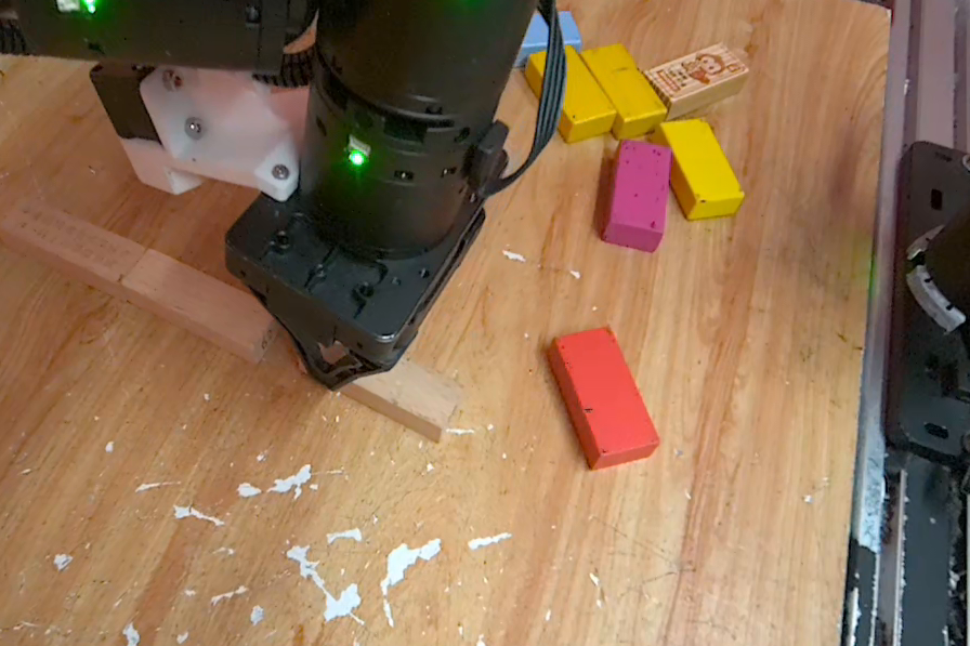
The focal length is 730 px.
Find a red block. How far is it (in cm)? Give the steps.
Position in the image: (602, 396)
Edges: (575, 335), (629, 461)
Apparent size = sqrt((629 - 575)**2 + (461 - 335)**2) = 137 px
True size ~ 6.2 cm
Distance = focal length * true size / apparent size = 730 * 6.2 / 137 = 33.0 cm
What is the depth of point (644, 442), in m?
0.326
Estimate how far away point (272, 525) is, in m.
0.316
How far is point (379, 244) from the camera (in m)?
0.236
